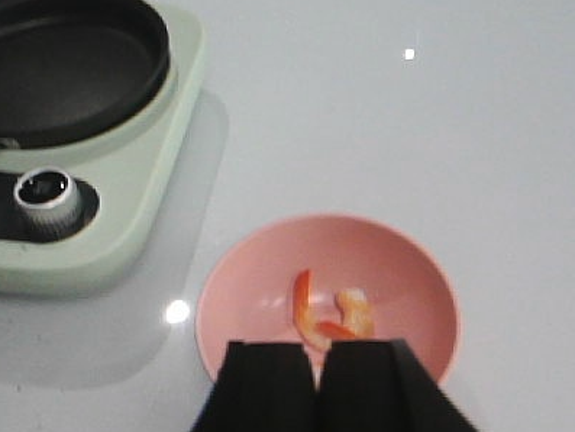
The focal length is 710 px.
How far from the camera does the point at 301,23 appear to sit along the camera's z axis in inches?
25.07

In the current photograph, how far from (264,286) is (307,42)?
28.2 cm

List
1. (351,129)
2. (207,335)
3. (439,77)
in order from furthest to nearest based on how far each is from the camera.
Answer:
(439,77), (351,129), (207,335)

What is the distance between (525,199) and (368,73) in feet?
0.568

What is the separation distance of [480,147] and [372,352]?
1.456ft

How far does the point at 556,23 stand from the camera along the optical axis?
62.9cm

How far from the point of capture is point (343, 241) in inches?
16.34

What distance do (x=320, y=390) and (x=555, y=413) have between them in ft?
1.081

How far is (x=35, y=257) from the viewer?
398mm

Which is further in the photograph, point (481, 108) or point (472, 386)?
point (481, 108)

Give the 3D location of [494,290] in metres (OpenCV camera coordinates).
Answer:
(0.130, 0.047, 0.445)

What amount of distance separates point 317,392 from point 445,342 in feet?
0.902

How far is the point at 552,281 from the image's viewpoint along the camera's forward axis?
44.9cm

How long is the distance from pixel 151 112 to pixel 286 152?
0.355ft

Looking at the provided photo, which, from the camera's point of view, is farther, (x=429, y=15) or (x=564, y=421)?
(x=429, y=15)

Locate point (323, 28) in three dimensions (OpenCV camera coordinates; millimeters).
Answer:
(32, -167, 633)

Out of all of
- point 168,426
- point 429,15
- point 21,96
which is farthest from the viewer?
point 429,15

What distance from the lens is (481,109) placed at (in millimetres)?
556

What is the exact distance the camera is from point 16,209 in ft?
1.361

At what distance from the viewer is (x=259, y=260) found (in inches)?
16.08

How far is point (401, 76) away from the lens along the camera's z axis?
586mm

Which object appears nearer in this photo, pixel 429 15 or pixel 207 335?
pixel 207 335

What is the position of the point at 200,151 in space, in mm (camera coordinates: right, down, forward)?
(-65, -48, 532)
